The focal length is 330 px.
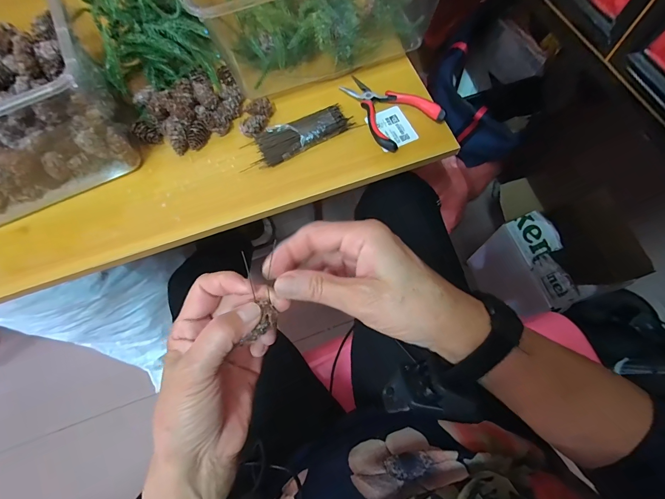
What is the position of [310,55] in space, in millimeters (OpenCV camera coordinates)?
(-31, -269, 459)

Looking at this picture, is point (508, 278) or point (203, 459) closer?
point (203, 459)

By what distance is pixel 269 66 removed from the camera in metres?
0.432

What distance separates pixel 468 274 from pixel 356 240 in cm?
74.9

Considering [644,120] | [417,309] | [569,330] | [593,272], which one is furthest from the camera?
[593,272]

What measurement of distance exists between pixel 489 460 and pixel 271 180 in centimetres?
36.5

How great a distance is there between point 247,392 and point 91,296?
506mm

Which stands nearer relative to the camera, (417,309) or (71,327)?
(417,309)

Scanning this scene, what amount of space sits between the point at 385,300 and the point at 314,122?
29.3 centimetres

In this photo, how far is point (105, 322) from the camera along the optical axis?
0.654 m

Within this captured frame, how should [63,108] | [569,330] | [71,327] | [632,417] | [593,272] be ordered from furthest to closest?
[593,272] → [71,327] → [63,108] → [569,330] → [632,417]

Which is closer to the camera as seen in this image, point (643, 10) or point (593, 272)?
point (643, 10)

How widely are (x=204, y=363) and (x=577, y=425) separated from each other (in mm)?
255

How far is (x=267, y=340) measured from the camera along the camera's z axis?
229 millimetres

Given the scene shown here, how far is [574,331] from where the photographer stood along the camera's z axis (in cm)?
32.6

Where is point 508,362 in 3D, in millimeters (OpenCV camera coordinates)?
(112, 72, 211)

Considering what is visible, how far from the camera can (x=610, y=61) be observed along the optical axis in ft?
0.852

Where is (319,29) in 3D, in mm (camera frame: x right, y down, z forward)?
(-16, -267, 402)

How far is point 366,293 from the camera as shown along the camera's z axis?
0.644 feet

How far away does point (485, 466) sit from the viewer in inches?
10.95

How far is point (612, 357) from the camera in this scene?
29.93 inches

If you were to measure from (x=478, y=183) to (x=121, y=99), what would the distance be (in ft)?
2.412

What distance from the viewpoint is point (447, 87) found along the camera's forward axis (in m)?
0.583
